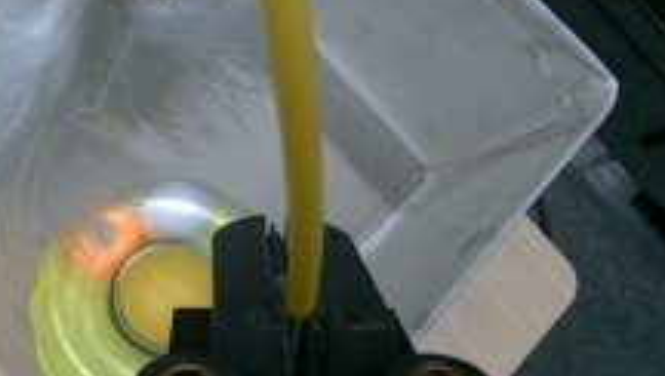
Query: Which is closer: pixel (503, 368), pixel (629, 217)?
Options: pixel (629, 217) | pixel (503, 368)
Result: pixel (503, 368)
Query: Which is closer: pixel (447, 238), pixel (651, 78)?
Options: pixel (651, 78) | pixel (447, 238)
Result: pixel (447, 238)
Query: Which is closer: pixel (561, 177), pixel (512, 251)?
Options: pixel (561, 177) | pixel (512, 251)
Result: pixel (512, 251)
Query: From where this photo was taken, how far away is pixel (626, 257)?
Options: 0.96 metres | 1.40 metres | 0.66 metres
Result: 1.40 metres
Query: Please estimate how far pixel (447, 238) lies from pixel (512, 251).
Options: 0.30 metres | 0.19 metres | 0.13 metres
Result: 0.19 metres
